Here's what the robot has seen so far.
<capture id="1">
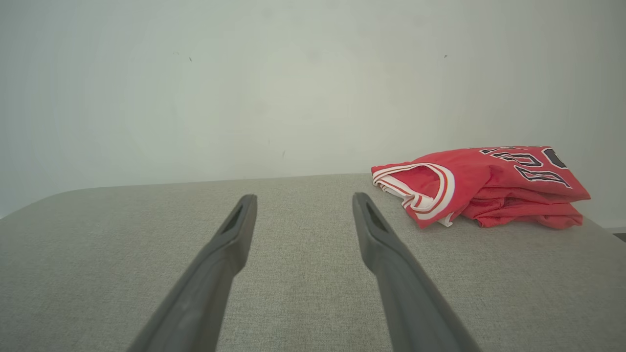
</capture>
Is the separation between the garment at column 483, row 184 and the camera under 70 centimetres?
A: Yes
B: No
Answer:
A
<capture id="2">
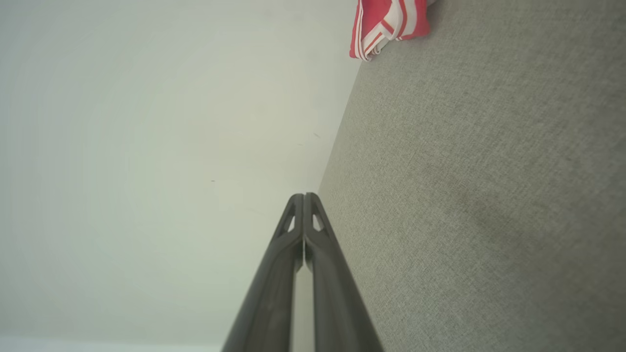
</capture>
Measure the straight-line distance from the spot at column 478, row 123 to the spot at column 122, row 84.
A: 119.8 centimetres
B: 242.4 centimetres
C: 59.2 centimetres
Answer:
C
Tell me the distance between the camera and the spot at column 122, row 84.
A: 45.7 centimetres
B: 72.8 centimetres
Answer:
A
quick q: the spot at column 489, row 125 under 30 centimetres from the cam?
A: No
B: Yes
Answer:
B
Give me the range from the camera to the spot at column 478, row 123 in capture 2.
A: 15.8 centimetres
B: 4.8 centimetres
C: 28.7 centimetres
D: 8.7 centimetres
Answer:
A
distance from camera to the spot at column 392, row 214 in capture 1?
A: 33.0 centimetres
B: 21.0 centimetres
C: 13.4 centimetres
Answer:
A
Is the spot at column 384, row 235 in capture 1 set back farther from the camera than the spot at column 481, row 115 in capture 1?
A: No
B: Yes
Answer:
A
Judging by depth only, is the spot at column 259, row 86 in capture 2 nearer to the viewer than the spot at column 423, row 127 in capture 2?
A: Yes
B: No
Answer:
B
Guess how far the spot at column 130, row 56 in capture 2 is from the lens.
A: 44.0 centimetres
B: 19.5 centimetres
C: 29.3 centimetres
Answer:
A
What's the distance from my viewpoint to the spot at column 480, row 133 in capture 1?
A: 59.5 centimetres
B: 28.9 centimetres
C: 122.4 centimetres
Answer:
A
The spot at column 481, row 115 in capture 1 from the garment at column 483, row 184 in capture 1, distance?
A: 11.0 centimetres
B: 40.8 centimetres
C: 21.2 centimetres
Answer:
B
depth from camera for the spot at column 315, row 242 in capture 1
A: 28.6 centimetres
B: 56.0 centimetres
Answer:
A
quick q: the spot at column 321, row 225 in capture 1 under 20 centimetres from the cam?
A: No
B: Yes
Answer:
A
